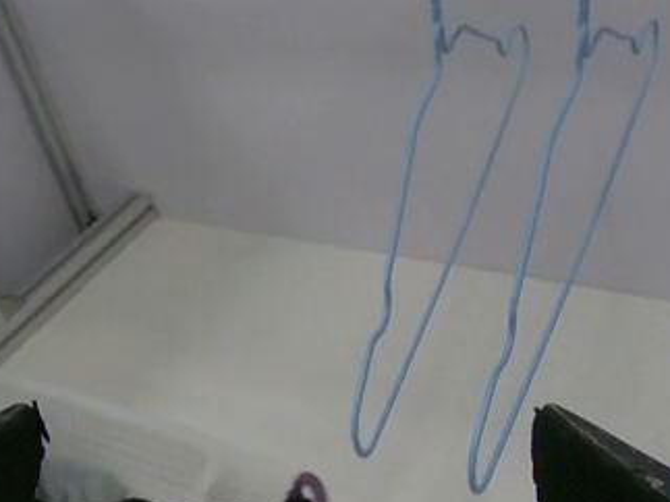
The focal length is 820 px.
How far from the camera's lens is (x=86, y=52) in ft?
3.43

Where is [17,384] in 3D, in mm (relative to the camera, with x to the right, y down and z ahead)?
(-311, 131, 775)

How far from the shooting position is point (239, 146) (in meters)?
1.02

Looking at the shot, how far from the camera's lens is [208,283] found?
103.4cm

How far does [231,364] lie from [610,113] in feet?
1.54

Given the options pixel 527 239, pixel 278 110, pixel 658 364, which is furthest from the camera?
pixel 278 110

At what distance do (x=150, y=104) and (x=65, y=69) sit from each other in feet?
0.45

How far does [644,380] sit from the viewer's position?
79.1 centimetres

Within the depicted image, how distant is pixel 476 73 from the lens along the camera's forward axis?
820 millimetres

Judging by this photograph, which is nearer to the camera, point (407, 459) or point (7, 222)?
point (407, 459)

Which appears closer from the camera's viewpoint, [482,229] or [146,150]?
[482,229]

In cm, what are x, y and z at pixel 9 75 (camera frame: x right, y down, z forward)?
(-44.0, -23.6, 109.2)

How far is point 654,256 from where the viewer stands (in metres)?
0.85

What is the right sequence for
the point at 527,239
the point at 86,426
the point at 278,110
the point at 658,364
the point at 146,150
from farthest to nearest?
the point at 146,150, the point at 278,110, the point at 527,239, the point at 658,364, the point at 86,426

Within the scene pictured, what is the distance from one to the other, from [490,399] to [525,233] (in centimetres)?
21.1

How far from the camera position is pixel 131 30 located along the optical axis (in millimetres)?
985

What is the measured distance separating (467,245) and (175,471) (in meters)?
0.43

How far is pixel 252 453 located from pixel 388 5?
0.46 m

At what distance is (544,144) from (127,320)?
0.53 metres

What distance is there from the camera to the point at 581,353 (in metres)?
0.83

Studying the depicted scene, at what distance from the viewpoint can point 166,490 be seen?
2.369 feet

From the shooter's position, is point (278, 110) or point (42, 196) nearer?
point (278, 110)

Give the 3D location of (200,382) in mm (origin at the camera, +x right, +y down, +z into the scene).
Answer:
(-150, 146, 889)
